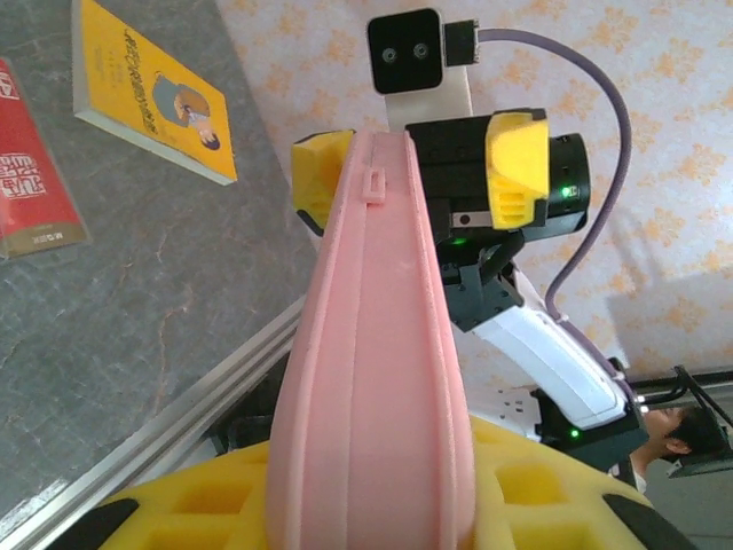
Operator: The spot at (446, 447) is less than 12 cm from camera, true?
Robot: yes
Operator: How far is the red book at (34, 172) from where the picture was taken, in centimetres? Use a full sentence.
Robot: The estimated depth of the red book at (34, 172) from the camera is 37.4 cm.
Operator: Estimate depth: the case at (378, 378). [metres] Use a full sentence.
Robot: Looking through the camera, the case at (378, 378) is about 0.069 m away.
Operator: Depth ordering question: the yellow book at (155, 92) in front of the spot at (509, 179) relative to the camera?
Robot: no
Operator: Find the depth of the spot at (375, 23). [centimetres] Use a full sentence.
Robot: The spot at (375, 23) is at a depth of 25.0 cm.
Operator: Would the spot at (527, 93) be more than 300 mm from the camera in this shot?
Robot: yes
